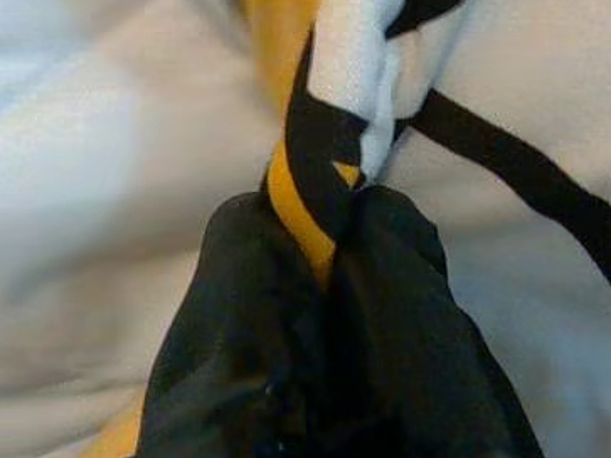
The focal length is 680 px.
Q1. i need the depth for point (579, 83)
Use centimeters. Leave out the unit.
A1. 8.5

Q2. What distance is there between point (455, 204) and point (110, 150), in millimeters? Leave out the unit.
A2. 55

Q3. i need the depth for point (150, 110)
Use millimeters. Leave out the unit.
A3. 107

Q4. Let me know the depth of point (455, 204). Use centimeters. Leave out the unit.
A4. 9.9

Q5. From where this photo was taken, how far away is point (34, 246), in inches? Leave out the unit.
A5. 4.7

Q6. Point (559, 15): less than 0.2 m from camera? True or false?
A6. True.

